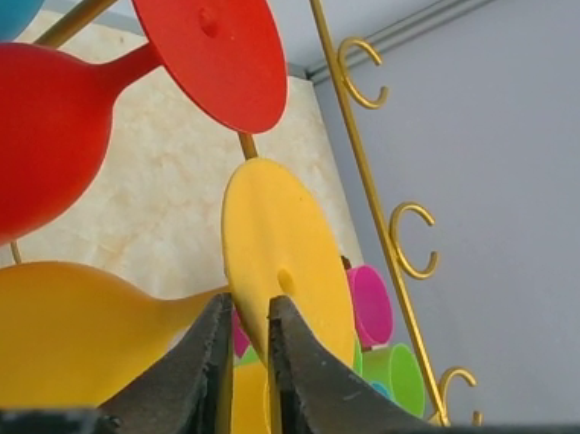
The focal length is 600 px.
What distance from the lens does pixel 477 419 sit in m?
0.96

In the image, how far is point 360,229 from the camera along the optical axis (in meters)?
1.03

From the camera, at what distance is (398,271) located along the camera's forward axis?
10.12 inches

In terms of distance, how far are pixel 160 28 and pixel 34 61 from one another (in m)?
0.08

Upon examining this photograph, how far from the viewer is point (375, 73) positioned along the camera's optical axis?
104.2 cm

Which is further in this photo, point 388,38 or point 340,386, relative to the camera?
point 388,38

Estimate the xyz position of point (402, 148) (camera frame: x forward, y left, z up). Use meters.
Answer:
(1.024, -0.189, 0.115)

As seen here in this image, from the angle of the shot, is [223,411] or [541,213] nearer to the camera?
[223,411]

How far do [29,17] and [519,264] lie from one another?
850 millimetres

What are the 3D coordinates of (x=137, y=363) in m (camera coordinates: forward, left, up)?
(0.191, 0.050, -0.048)

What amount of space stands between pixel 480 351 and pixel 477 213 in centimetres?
22.1

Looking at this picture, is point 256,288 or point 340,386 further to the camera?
point 256,288

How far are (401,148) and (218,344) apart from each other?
37.29 inches

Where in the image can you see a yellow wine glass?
(12, 338)

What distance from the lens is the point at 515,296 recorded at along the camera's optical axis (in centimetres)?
94.4

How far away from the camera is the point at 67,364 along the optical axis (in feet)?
0.62

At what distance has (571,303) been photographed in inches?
35.56

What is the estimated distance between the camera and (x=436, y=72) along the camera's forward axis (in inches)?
38.99
